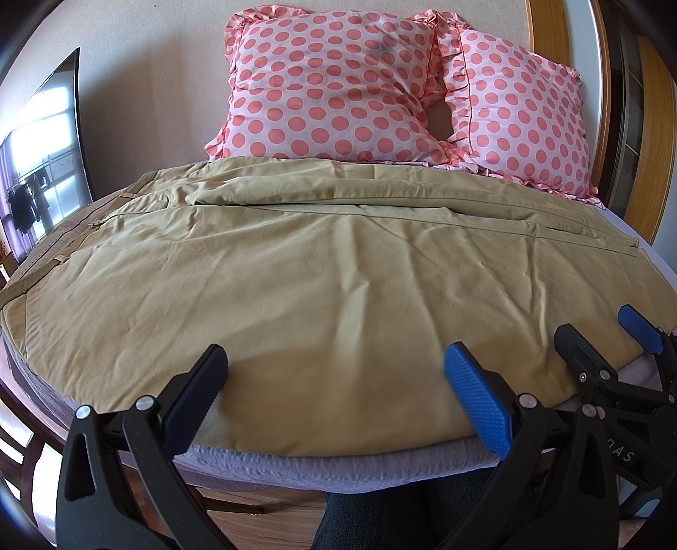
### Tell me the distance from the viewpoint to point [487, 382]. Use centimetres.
7.6

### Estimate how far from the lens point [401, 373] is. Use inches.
4.4

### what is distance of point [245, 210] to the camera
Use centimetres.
24.8

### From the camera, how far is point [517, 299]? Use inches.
5.9

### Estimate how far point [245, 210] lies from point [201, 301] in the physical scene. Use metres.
0.131

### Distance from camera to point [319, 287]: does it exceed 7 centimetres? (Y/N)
Y

